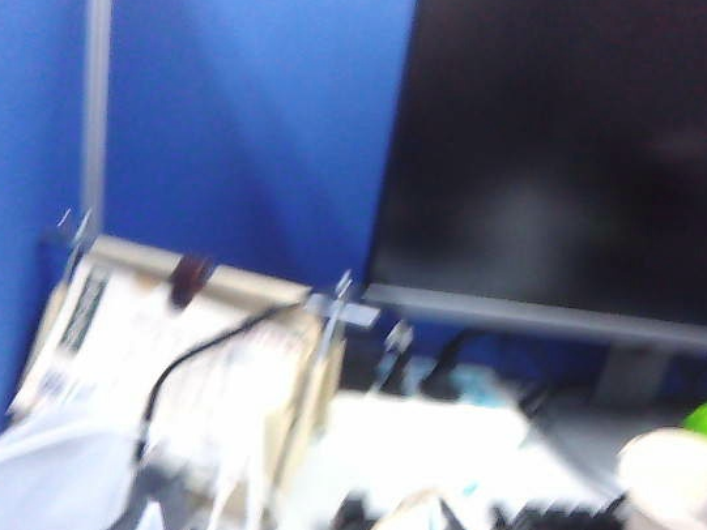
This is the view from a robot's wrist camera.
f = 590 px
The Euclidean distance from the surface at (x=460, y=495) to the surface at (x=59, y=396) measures 27.2 centimetres.
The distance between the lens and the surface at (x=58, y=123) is 45.0 centimetres.
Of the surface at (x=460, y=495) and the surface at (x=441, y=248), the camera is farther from the surface at (x=441, y=248).
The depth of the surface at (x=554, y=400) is 61.6 centimetres.
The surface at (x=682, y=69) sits 42.0 centimetres from the camera.
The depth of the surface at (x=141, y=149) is 54.2 centimetres.
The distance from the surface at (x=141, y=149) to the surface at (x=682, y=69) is 44.1 centimetres.
